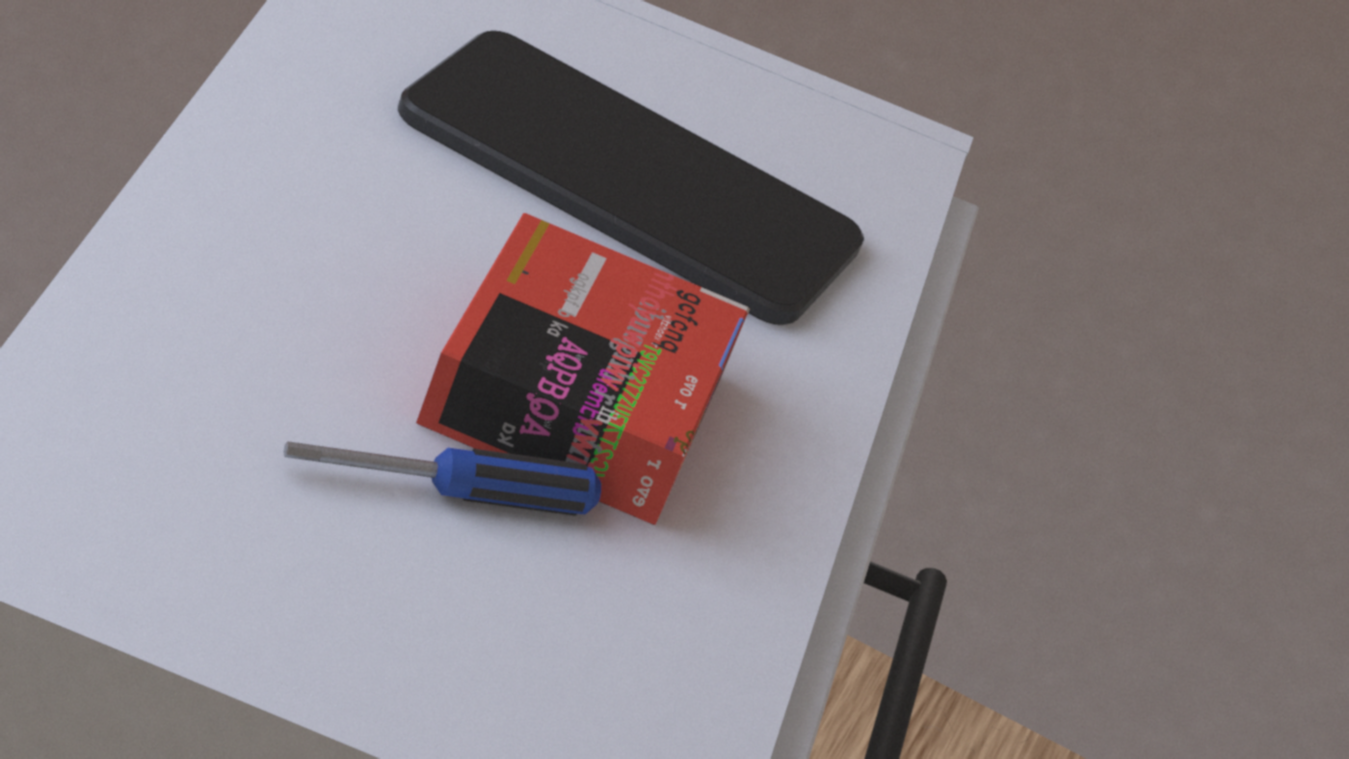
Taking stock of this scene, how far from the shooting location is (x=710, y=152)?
1.155m

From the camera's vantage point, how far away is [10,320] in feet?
10.114

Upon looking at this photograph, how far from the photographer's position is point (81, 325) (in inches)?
38.59

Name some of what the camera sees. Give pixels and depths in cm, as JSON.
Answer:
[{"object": "screwdriver", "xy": [481, 476], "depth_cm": 96.5}, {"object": "box", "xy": [584, 363], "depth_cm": 99.6}]

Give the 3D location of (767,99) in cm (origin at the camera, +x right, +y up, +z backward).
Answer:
(3.3, 10.1, -121.4)

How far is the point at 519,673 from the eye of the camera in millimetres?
920

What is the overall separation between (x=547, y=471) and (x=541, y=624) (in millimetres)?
53

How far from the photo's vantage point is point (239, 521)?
3.062ft

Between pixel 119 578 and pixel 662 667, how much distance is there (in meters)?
0.154

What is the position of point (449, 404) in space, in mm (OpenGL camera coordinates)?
(-66, -7, -987)

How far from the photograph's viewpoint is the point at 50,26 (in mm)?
3492

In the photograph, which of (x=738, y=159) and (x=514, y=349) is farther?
(x=738, y=159)

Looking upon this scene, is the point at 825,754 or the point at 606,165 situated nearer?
the point at 606,165

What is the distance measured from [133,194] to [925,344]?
0.277m

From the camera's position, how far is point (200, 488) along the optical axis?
939mm

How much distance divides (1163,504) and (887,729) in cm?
241.4

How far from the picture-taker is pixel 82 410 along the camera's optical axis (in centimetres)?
94.9
